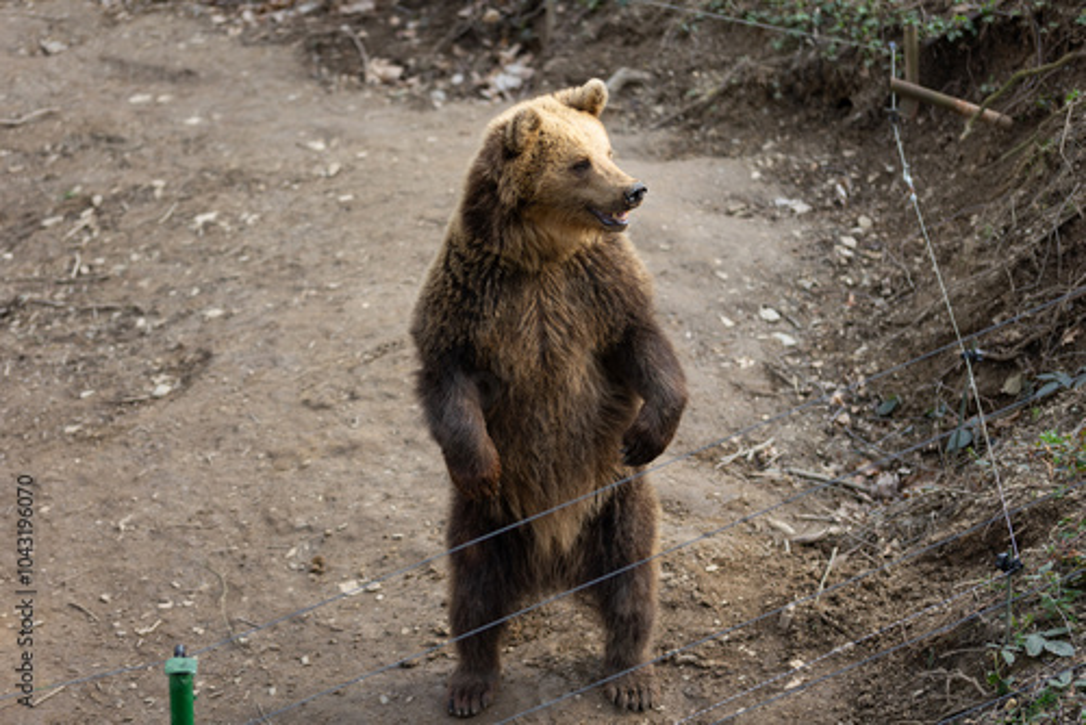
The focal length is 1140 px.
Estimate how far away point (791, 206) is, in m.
8.559
